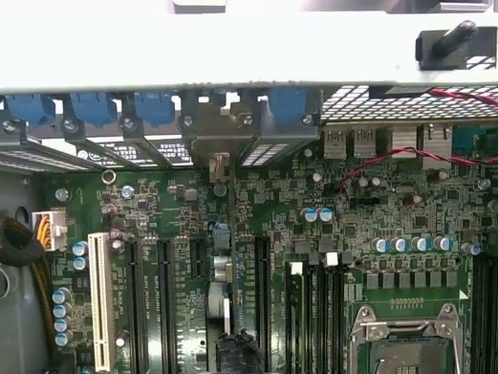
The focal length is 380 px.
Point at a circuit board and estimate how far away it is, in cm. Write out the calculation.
Position in the image: (348, 279)
Edges: (51, 254), (472, 290)
Size in pixels = √((472 − 51)² + (290 − 254)²) = 423 px
Physical size ≈ 27.6 cm
Distance = focal length × physical size ÷ size in pixels = 380 × 27.6 ÷ 423 = 24.8 cm
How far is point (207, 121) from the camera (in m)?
0.129
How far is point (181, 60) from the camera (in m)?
0.088
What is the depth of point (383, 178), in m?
0.239
